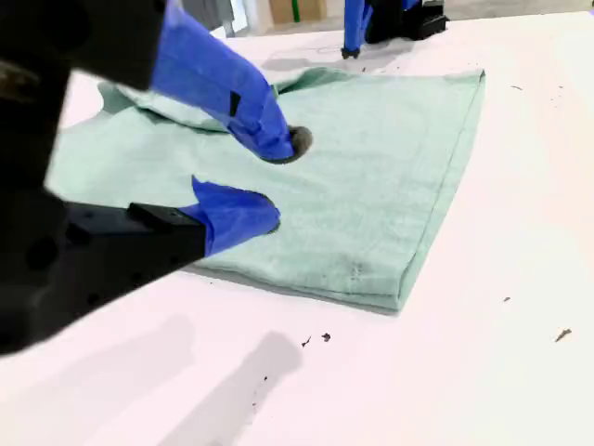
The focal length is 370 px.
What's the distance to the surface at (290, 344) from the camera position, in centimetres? The depth is 20.4 cm.
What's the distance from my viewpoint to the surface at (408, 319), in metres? Roughly 0.202 m.
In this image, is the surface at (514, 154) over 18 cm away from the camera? yes
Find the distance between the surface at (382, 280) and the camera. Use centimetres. Roughly 21.9 cm.
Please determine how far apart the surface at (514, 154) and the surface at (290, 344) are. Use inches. About 9.3 in, straight-line.
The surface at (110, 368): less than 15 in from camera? yes
